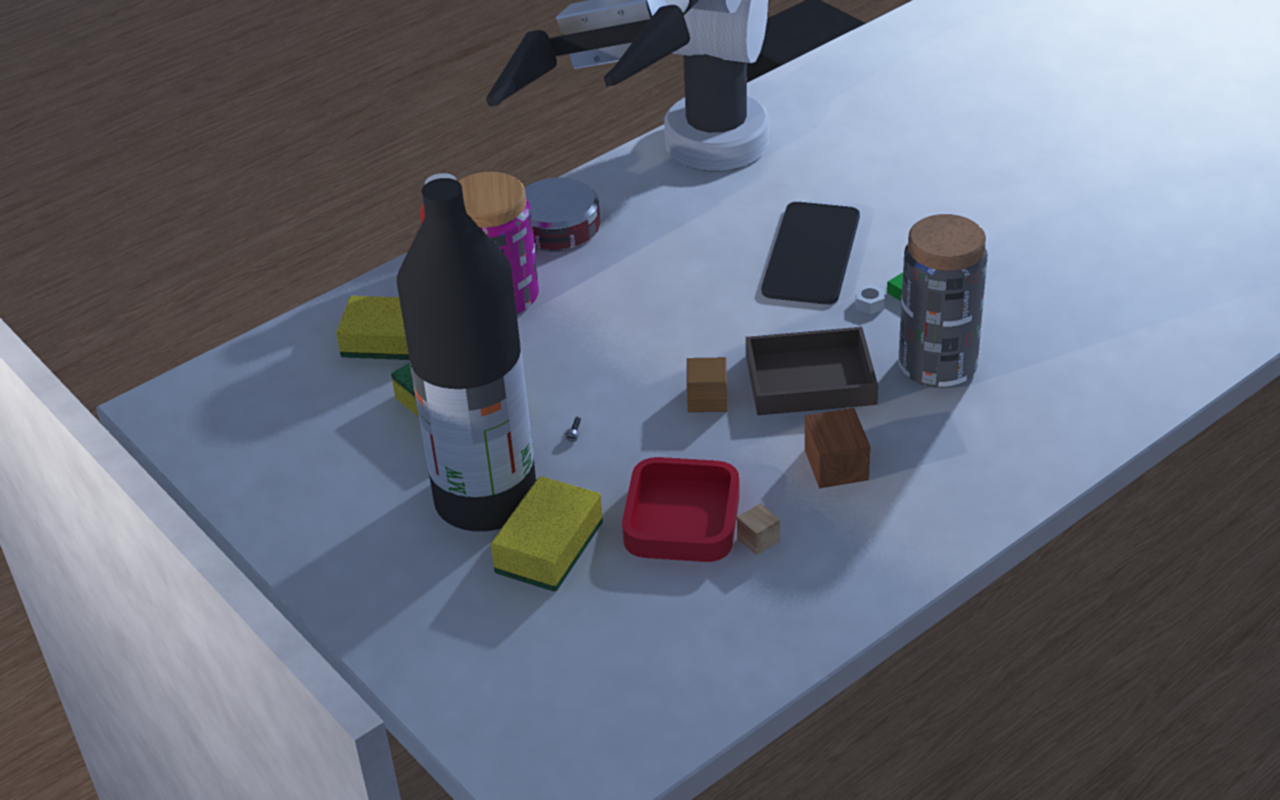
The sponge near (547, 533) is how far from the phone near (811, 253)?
46 centimeters
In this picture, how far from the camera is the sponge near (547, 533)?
148 centimeters
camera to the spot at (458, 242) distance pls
138 centimeters
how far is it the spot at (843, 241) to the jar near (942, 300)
25 centimeters
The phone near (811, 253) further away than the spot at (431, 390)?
yes
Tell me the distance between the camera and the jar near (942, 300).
158 centimeters
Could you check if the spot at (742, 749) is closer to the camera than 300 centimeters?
yes
